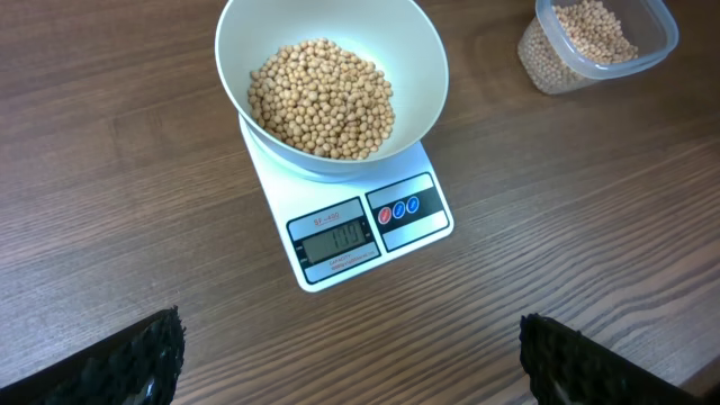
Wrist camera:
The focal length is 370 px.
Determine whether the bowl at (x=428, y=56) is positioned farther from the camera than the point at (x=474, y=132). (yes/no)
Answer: No
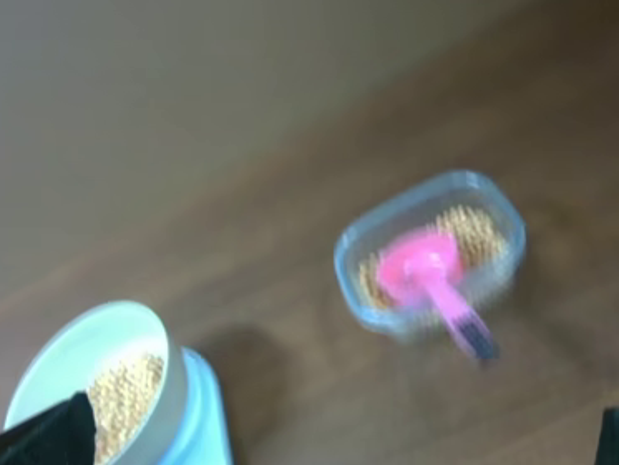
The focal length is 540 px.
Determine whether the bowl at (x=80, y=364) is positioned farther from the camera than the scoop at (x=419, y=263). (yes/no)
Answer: Yes
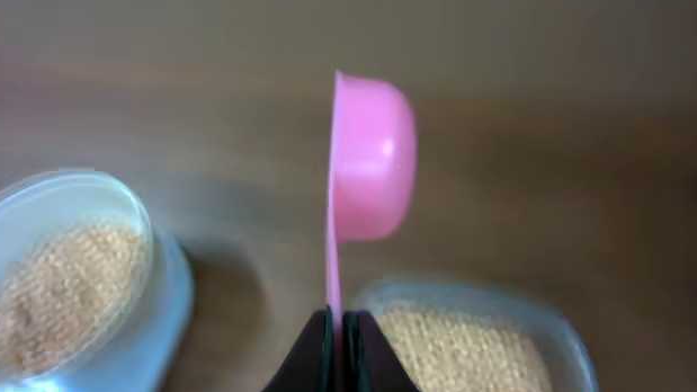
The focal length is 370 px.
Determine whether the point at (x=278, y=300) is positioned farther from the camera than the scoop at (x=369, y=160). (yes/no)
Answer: Yes
